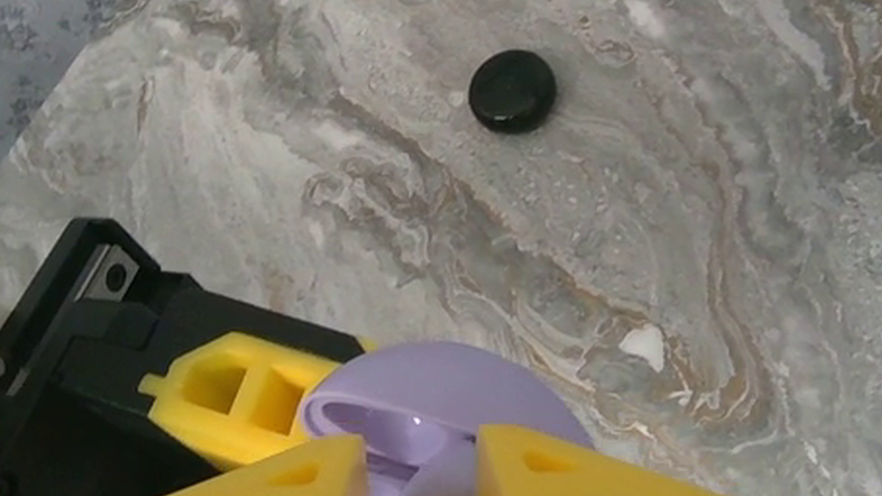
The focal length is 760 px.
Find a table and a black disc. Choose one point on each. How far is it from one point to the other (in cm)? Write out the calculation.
Table: pixel (720, 2), depth ≈ 39.9 cm
Black disc: pixel (510, 90), depth ≈ 41.1 cm
Difference in the image plane ≈ 11.9 cm
Depth difference = 41.1 − 39.9 = 1.2 cm
Straight-line distance = √(difference in the image plane² + depth difference²) = √(11.9² + 1.2²) = 12.0 cm
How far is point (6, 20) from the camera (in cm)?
64.5
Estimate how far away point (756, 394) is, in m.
0.32
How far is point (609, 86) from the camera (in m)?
0.41
